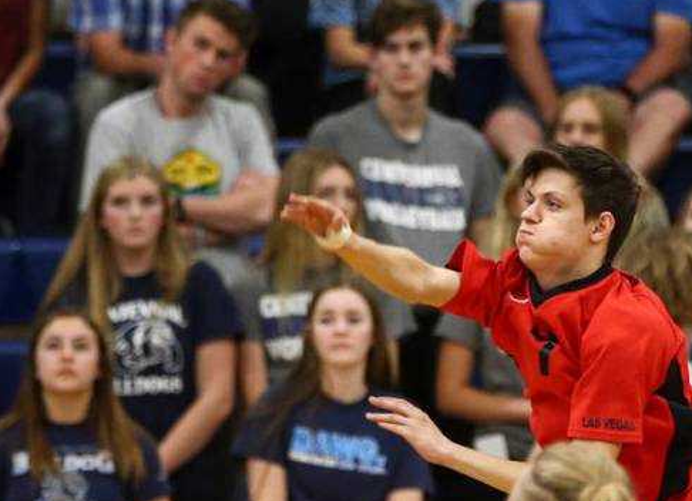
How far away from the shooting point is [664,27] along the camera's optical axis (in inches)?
789

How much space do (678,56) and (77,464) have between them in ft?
16.9

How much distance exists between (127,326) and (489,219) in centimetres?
192

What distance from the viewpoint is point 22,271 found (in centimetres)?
1964

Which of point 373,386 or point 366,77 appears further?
point 366,77

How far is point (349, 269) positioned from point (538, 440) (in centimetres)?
579

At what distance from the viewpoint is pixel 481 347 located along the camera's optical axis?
17.4 m

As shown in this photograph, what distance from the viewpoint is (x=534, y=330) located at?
36.8 feet

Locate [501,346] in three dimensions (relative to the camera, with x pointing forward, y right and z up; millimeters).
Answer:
(11577, 410, -253)

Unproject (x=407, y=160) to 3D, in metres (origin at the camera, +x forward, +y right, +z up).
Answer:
(18.12, 0.26, 0.37)

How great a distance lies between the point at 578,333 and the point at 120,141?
24.6 feet

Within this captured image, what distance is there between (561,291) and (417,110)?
7213 millimetres

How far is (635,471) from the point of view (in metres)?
11.0

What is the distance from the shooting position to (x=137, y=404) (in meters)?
16.8

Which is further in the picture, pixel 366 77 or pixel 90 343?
pixel 366 77

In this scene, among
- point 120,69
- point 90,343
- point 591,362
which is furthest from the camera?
point 120,69

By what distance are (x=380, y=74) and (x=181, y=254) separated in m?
1.59

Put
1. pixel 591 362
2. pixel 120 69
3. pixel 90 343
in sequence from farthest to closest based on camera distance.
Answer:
pixel 120 69 > pixel 90 343 > pixel 591 362

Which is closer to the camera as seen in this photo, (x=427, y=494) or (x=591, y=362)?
(x=591, y=362)

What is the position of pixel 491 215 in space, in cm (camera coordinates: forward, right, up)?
(1819, 60, 14)

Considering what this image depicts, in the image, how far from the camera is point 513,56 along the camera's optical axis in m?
19.9

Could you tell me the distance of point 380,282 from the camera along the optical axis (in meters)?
11.5

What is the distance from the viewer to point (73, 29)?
2027 centimetres
